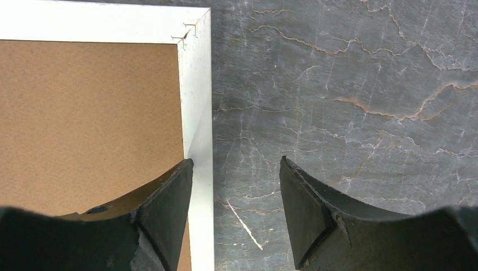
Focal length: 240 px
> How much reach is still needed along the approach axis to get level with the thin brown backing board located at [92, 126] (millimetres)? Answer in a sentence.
The forward distance from the fingertips along the gripper's axis to the thin brown backing board located at [92, 126] is 11 millimetres.
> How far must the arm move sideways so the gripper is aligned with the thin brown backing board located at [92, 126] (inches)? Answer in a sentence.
The left/right gap between the gripper fingers and the thin brown backing board located at [92, 126] measures 3.2 inches to the left.
